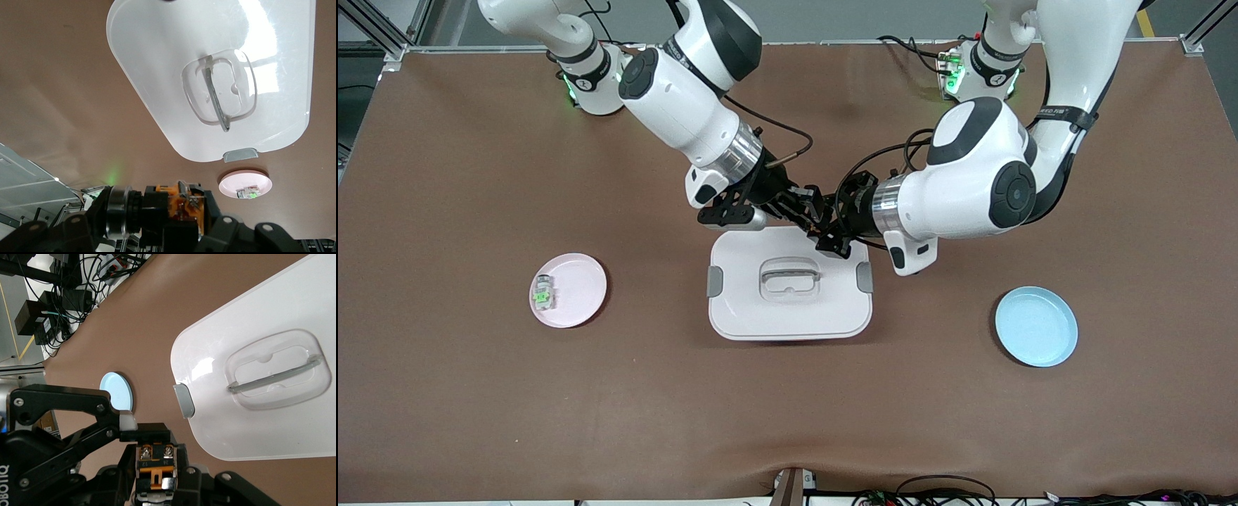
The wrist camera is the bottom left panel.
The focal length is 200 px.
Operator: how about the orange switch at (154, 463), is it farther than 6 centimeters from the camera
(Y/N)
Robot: Y
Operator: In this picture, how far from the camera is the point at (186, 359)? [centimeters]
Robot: 35.8
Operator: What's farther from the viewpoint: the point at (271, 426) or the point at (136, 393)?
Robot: point at (136, 393)
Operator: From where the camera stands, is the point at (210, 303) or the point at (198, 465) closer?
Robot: point at (198, 465)
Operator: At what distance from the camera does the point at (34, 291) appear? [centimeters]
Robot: 106.9
